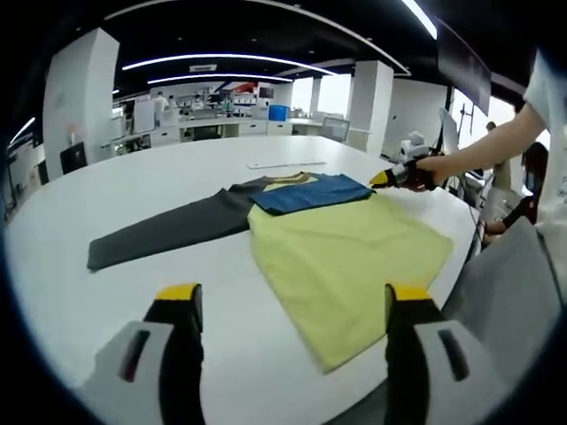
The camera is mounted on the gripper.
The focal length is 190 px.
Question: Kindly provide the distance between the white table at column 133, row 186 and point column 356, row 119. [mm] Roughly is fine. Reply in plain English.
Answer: About 4831 millimetres apart.

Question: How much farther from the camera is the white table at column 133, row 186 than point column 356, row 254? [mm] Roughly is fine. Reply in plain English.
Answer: Looks like 133 millimetres.

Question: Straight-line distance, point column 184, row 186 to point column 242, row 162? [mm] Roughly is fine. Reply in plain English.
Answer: Approximately 240 millimetres.

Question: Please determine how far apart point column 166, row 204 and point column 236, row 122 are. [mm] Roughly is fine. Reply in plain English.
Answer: approx 2239 millimetres

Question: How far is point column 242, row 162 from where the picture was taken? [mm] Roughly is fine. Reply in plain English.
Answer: I'd say 613 millimetres.

